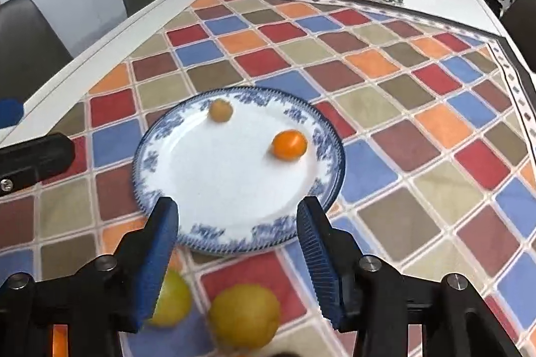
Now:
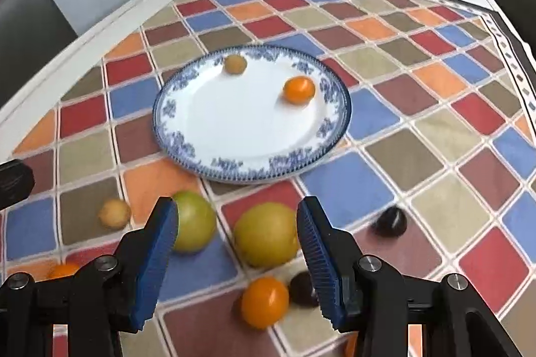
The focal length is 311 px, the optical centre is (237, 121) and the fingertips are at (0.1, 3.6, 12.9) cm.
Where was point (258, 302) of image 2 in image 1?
out of view
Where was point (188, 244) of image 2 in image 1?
[165, 318]
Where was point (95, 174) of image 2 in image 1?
[75, 230]
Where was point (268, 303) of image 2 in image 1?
out of view
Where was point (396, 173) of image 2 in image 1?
[389, 240]
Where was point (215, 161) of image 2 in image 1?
[195, 228]
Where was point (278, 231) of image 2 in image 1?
[256, 311]
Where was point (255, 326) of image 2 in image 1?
out of view
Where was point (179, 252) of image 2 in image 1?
[157, 325]
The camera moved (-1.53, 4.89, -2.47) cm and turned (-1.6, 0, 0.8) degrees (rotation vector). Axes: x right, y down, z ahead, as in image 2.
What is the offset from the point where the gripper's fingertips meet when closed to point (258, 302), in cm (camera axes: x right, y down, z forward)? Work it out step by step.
Match in image 1: out of view, so can't triangulate
Depth ≈ 17.7 cm
Right of the camera ≈ 1.4 cm
Down from the camera ≈ 11.8 cm
Offset = (right, down, depth) − fingertips = (1.4, 11.8, 17.7) − (0.1, 3.6, 12.9) = (1.3, 8.2, 4.8) cm
Would closing now pinch that exact spot? no
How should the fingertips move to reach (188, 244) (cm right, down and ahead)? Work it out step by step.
Match in image 1: (165, 318)
Lens distortion: too large to triangulate
Depth ≈ 21.0 cm
Right of the camera ≈ -3.5 cm
Down from the camera ≈ 8.9 cm
Offset = (right, down, depth) − fingertips = (-3.5, 8.9, 21.0) − (0.1, 3.6, 12.9) = (-3.6, 5.3, 8.1) cm
Would closing now pinch that exact spot? no
